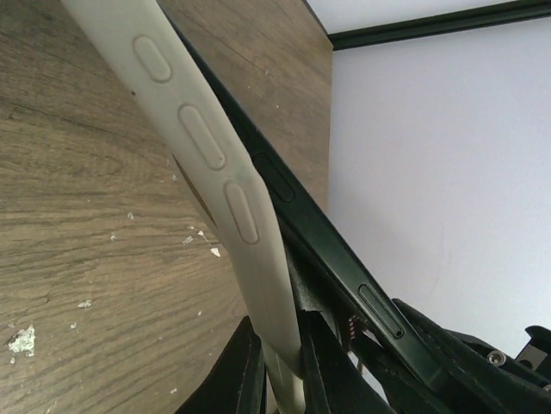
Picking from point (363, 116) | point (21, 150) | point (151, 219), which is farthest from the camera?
point (363, 116)

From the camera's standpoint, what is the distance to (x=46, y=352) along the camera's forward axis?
0.224 m

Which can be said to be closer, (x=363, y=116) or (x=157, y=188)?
(x=157, y=188)

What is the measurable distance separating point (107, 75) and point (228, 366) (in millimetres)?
263

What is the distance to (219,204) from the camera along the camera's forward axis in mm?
66

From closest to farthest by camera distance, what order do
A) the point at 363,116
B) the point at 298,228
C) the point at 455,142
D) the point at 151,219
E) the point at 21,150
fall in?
the point at 298,228 < the point at 21,150 < the point at 151,219 < the point at 455,142 < the point at 363,116

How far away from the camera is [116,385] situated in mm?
276

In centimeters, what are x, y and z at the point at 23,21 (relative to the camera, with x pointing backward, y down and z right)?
(-20.4, -11.5, -15.6)

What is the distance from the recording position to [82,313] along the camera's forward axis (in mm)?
246

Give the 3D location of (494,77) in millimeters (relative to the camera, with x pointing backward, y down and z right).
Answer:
(-662, -263, 428)

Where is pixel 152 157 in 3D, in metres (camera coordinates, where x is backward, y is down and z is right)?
(-0.300, -0.047, -0.113)

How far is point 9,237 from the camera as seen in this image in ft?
0.662

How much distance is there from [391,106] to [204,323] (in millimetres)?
612

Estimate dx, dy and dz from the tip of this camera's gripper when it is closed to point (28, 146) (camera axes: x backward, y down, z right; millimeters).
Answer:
(-114, -75, -157)

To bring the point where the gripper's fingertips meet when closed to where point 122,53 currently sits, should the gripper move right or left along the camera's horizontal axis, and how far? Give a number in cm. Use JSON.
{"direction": "left", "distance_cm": 2.6}

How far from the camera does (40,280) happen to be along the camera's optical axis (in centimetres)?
21.9

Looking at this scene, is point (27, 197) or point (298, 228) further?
point (27, 197)

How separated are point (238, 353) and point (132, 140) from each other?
254 millimetres

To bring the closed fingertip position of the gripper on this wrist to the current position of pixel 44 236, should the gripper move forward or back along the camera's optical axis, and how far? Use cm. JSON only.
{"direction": "forward", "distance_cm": 12.5}

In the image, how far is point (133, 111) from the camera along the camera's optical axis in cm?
27.9

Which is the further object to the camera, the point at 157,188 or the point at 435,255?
the point at 435,255

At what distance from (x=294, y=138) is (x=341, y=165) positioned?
9.64 inches

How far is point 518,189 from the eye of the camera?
0.648 m

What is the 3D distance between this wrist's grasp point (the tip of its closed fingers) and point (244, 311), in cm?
37.8

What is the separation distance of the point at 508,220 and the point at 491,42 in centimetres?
35.4

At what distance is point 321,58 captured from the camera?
0.688 metres

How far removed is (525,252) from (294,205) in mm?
739
